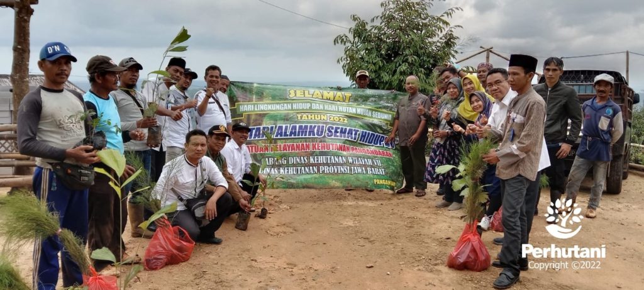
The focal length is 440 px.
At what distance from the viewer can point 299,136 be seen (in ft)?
21.0

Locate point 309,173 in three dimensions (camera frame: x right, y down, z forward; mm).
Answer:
(-176, 414, 6324)

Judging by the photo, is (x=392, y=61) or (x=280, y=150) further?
(x=392, y=61)

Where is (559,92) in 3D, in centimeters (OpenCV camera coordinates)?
(260, -57, 484)

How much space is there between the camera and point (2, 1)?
5.66 meters

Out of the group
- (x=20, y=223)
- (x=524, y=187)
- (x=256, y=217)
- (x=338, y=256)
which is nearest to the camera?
(x=20, y=223)

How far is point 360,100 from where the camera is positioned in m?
6.68

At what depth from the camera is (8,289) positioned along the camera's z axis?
2381 millimetres

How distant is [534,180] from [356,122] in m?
3.39

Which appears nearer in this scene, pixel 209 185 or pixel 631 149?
pixel 209 185

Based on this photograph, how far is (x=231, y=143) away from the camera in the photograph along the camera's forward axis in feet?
16.1

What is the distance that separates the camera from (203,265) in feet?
12.5

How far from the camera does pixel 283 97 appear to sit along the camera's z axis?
6.44m

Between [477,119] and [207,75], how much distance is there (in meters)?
3.23

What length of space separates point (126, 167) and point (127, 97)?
0.81 metres

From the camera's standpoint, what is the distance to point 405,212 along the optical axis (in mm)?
5656

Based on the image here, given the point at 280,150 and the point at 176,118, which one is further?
the point at 280,150

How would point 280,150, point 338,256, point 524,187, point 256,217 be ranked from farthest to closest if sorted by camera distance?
point 280,150 → point 256,217 → point 338,256 → point 524,187

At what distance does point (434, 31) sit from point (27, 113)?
762 cm

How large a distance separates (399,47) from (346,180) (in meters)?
3.58

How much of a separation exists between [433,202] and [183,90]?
11.9 ft

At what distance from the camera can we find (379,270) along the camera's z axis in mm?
3748

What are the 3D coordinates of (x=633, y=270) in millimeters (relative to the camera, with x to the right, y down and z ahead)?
(2728, 1101, 3865)
